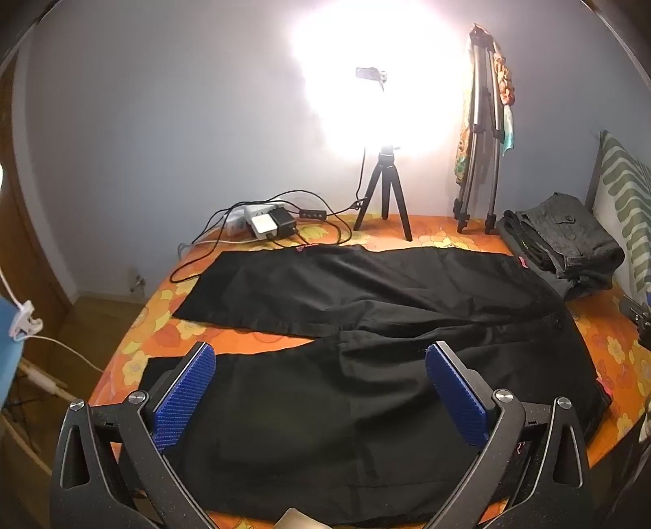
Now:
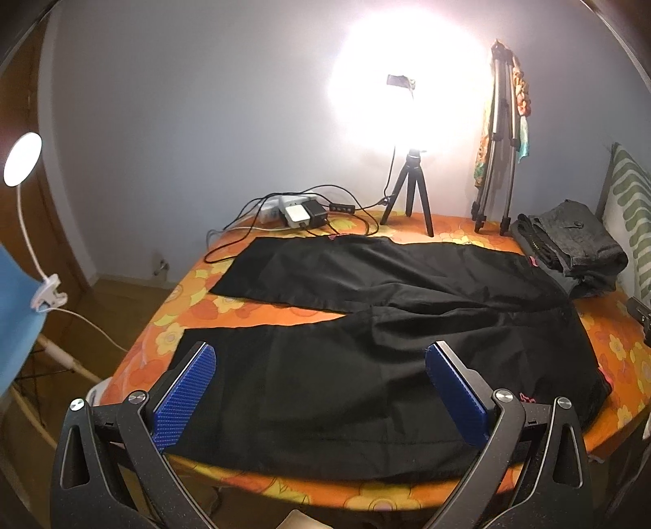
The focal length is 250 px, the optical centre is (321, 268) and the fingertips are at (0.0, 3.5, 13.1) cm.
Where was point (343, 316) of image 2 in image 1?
[309, 342]
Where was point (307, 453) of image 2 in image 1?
[271, 495]
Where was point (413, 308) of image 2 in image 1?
[386, 331]
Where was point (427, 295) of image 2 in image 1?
[402, 314]
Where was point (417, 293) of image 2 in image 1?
[392, 312]
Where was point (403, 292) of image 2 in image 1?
[376, 312]
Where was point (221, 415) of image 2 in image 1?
[183, 452]
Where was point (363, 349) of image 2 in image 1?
[330, 382]
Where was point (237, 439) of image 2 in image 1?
[199, 479]
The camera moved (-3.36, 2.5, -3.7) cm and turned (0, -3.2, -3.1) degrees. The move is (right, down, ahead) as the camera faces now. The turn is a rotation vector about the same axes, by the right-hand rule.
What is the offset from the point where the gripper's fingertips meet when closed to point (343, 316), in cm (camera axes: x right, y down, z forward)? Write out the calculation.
Same point in image 1: (309, 342)
Lens distortion: small
With the camera's turn undone = (309, 342) rotated by (0, 3.2, 3.1) degrees = (319, 342)
Parallax in y = 342 − 316 = 26 px
Pixels from centre = 342 − 268 = 74 px
Depth = (focal length × move down − pixels from centre × move ahead) / parallax = (250 × 2.5 − 74 × (-3.7)) / 26 = (625 − (-273.8)) / 26 = 898.8 / 26 = 34.6 cm
Right of the camera ≈ 3.1 cm
Down from the camera ≈ 6.8 cm
From the fingertips = (right, down, depth) − fingertips = (3.1, 6.8, 34.6) − (0.0, 3.5, 13.1) = (3.1, 3.3, 21.5) cm
Between the fingers? no
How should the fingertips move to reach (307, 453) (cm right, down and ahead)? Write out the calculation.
Same point in image 1: (271, 495)
Lens distortion: too large to triangulate
Depth by eye ≈ 18.8 cm
Right of the camera ≈ -1.3 cm
Down from the camera ≈ 17.4 cm
From the fingertips = (right, down, depth) − fingertips = (-1.3, 17.4, 18.8) − (0.0, 3.5, 13.1) = (-1.3, 13.9, 5.7) cm
Between the fingers? no
